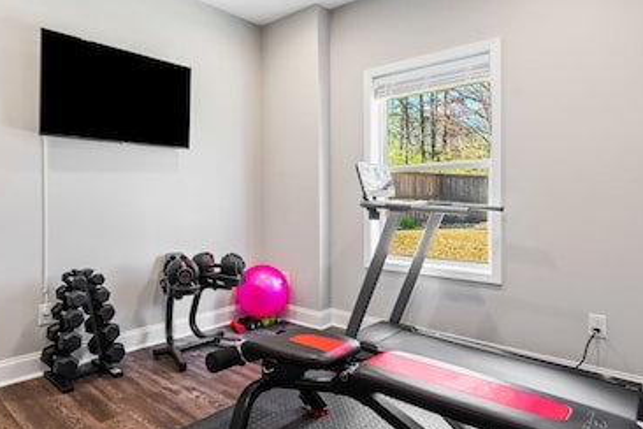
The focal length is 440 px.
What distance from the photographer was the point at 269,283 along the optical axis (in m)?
3.65

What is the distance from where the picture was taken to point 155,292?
3.25 m

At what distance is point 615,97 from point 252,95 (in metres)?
2.67

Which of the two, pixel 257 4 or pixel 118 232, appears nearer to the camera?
pixel 118 232

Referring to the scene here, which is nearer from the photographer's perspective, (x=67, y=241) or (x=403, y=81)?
(x=67, y=241)

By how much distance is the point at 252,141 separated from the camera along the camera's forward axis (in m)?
4.04

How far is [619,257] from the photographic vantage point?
2766mm

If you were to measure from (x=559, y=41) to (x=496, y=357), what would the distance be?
193 centimetres

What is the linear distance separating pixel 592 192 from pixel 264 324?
249cm

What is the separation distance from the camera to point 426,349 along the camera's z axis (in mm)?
2873

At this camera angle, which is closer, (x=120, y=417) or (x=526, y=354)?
(x=120, y=417)

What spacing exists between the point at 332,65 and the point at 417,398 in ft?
9.76

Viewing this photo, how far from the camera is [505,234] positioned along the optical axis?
3089 millimetres

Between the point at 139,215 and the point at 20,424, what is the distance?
1.51m

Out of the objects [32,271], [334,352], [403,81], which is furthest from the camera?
[403,81]

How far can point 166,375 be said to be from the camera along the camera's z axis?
2.71 meters

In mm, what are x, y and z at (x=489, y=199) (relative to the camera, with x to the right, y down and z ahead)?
(1080, -113, 3168)

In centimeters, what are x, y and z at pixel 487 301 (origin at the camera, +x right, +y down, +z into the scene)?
(105, 56, 317)

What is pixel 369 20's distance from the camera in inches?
142

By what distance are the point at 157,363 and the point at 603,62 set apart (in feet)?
10.8

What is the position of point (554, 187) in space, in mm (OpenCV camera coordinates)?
(1367, -179, 2922)

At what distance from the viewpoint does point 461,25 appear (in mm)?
3198

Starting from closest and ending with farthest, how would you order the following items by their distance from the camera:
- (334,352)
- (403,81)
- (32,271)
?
(334,352) < (32,271) < (403,81)
